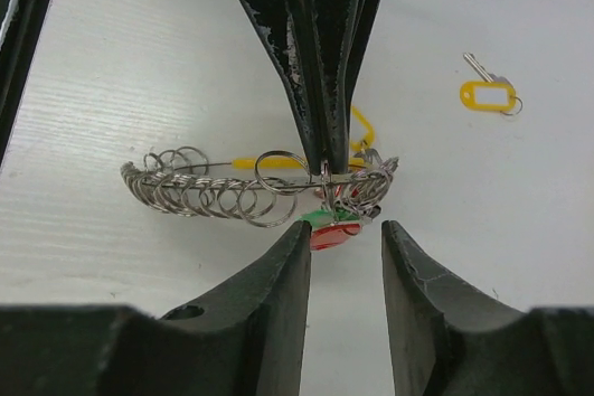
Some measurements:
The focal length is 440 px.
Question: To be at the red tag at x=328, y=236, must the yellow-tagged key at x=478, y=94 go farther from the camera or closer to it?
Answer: closer

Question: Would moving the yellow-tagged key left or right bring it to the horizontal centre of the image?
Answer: left

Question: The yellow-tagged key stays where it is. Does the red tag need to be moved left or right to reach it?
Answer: right

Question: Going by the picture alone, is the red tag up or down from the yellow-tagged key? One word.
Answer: down

